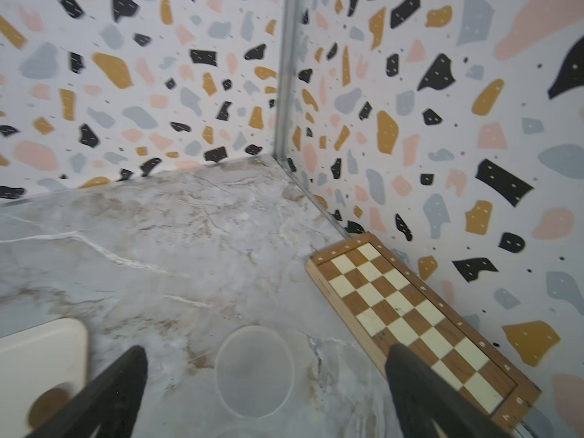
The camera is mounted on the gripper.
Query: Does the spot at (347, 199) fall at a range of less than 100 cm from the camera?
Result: yes
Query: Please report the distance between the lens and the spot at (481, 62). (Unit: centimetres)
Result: It's 28.2 cm away.
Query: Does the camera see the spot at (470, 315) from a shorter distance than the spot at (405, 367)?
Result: no
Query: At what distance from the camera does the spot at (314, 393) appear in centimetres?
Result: Its depth is about 26.3 cm.
